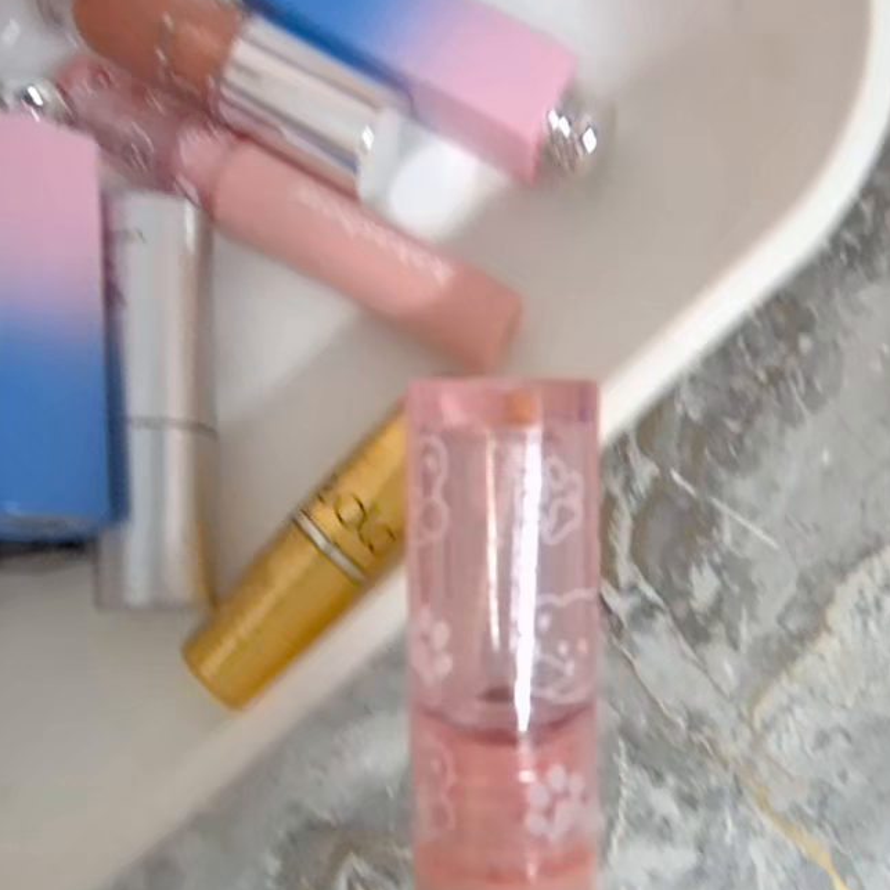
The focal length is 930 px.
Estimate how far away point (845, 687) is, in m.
0.189
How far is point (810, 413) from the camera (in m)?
0.194
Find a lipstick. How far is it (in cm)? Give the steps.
Location: (267, 206)
Edge pixels: (59, 87), (511, 340)
Size in the image = sqrt((511 - 59)^2 + (340 - 87)^2) = 518 px
Actual size: about 9.9 cm
Distance from the camera = focal length * actual size / size in the image = 930 * 9.9 / 518 = 17.8 cm
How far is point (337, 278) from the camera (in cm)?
18.4
